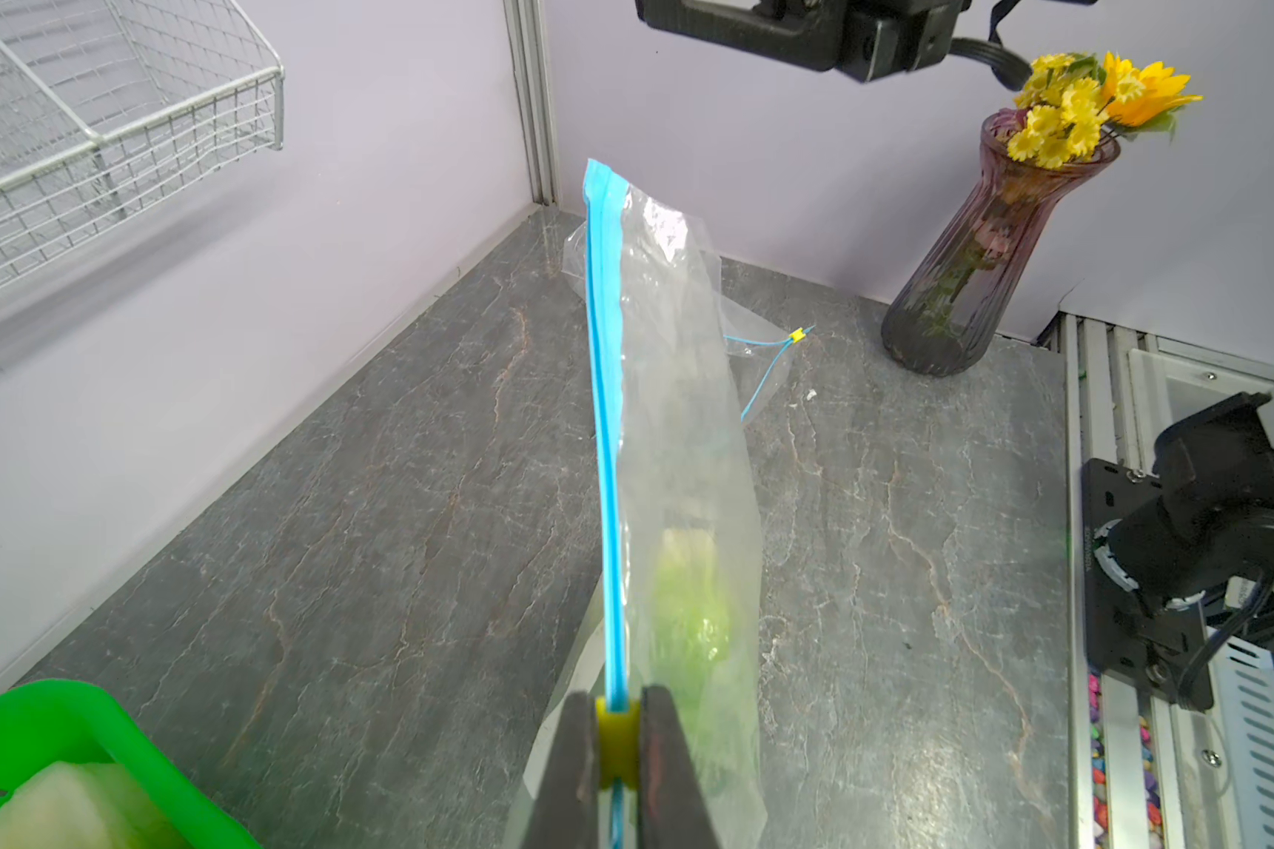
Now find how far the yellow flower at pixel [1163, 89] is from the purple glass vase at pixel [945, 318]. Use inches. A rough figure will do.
8
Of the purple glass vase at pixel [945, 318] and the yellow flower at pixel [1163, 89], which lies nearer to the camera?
yellow flower
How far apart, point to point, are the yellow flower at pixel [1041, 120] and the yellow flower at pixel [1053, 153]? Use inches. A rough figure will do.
1
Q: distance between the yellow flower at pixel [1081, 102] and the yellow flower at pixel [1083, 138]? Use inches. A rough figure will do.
1
